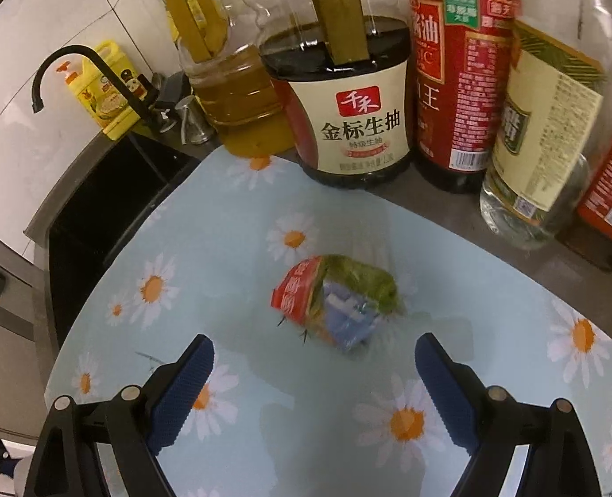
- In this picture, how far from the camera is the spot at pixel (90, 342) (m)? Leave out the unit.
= 0.204
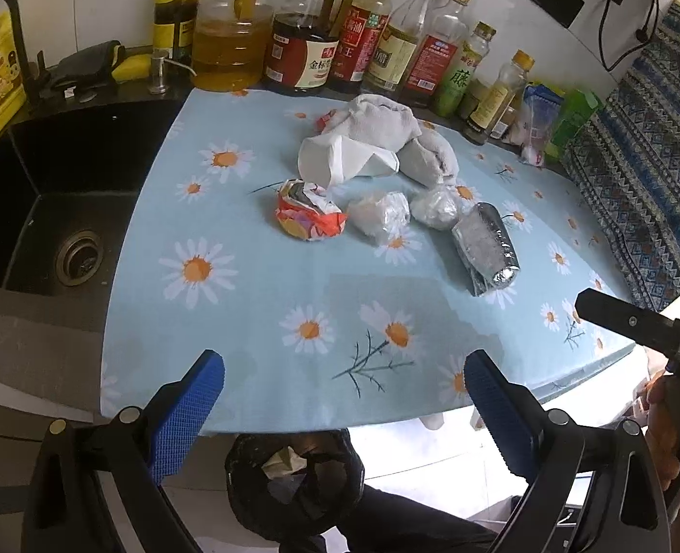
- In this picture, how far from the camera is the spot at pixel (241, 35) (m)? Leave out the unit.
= 0.287
